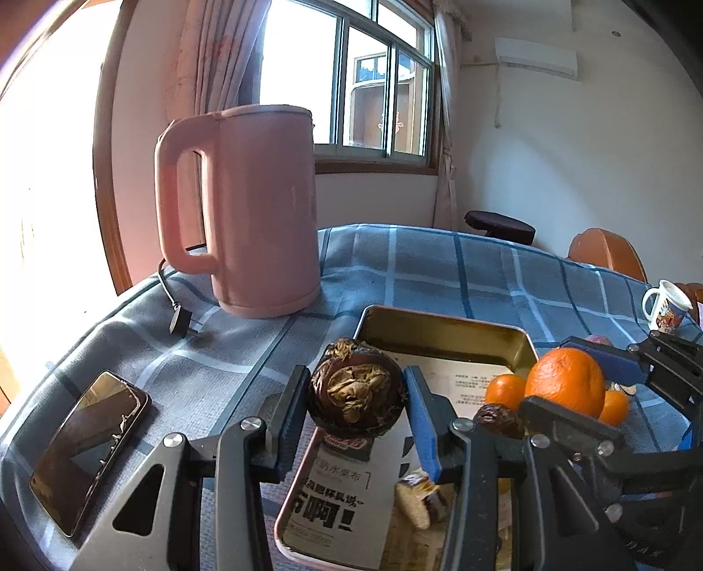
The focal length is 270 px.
Query: Depth to the spot at <215, 140>, please. In millimeters, please. Number only.
Result: 197
Query: Roughly how much farther back than the spot at <213, 125> is the spot at <461, 178> in millimeters? Number only.
Result: 2129
Query: Can you measure the spot at <425, 510> to the spot at <213, 125> in millimeters? Number only.
Result: 327
Query: Is the spot at <476, 156> more remote from the camera than the spot at <425, 510>? Reply YES or NO.
Result: YES
Query: Which is closer: the spot at <217, 175>, the spot at <561, 191>?
Result: spot at <217, 175>
Query: What is the true 3D distance from the spot at <217, 175> to the spot at <476, 156> in millimeters? Number only.
Result: 2636
Query: Roughly how far is the spot at <461, 178> from the spot at <561, 191> in the actual scene in millimeters? Number only.
Result: 1015
